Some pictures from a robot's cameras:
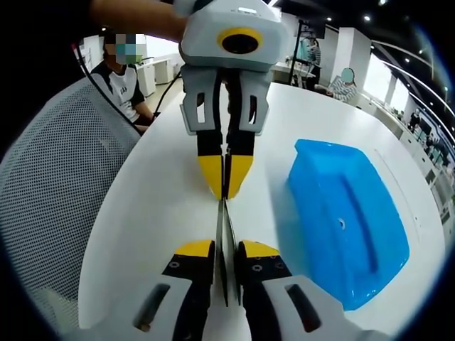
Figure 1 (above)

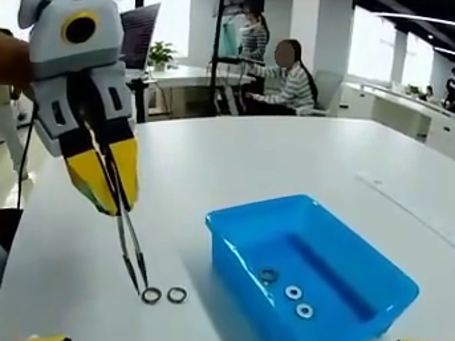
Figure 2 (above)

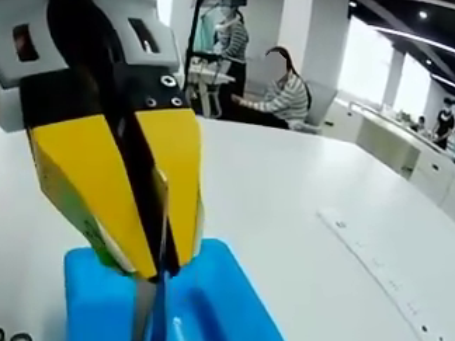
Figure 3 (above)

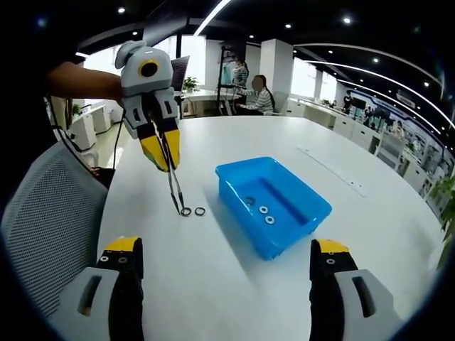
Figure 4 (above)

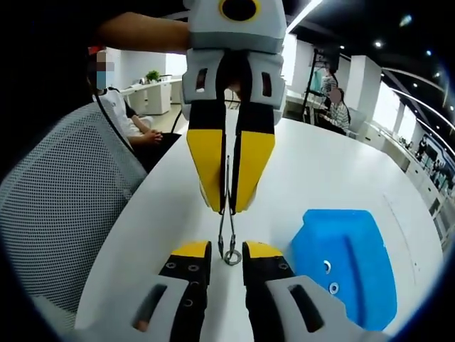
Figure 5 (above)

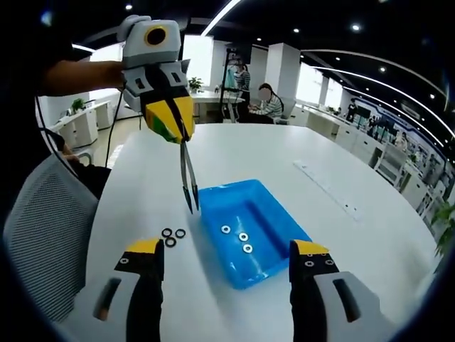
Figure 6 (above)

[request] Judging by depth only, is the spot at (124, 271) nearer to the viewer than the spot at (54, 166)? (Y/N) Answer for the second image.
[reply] Y
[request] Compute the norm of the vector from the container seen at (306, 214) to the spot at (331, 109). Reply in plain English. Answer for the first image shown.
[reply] It's about 490 millimetres.
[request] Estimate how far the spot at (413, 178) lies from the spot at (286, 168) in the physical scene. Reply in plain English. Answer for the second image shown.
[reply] About 313 millimetres apart.
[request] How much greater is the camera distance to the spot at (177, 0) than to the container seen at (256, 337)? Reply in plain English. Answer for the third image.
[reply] Around 3651 millimetres, I think.
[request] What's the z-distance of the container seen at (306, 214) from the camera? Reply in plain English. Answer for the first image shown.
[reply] The camera is 129 millimetres from the container seen at (306, 214).
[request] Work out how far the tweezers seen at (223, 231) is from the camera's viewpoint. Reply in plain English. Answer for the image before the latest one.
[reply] About 173 millimetres.
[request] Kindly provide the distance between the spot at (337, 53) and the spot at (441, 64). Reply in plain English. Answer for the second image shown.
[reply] Close to 3498 millimetres.
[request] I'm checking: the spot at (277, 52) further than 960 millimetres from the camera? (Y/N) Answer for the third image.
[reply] Y
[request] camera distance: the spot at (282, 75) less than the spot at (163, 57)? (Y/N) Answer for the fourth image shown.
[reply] N
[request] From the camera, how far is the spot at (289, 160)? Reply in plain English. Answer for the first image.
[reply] 204 millimetres or so.
